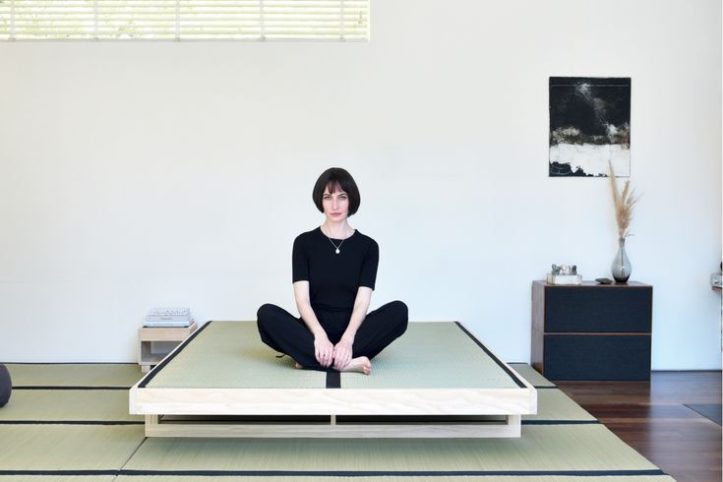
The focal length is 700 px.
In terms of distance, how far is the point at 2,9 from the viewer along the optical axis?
180 inches

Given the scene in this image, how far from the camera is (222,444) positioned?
291 centimetres

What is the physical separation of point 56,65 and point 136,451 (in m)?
2.82

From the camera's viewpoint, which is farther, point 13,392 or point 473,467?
point 13,392

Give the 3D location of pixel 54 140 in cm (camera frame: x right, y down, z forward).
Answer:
(-199, -65, 454)

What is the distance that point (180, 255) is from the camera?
459 cm

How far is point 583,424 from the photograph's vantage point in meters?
3.25

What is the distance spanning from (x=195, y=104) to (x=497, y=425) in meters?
2.85

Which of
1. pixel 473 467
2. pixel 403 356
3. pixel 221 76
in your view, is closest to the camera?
pixel 473 467

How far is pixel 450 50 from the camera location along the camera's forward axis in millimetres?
4574

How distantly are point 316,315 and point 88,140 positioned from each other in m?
2.26

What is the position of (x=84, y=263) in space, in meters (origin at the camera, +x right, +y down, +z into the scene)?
(-1.82, 0.15, 4.58)

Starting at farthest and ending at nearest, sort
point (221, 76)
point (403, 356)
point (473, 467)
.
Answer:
point (221, 76) → point (403, 356) → point (473, 467)

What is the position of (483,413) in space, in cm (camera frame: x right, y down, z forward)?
(48, 68, 276)

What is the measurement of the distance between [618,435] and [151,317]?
2796mm

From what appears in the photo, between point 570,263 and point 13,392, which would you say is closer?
point 13,392

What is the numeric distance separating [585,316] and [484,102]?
1519 millimetres

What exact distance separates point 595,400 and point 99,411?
2582 millimetres

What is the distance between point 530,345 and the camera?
4680 millimetres

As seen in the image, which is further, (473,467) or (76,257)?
(76,257)

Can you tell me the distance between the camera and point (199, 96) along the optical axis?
14.9ft

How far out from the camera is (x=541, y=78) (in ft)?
15.1

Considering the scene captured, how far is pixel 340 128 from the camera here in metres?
4.57
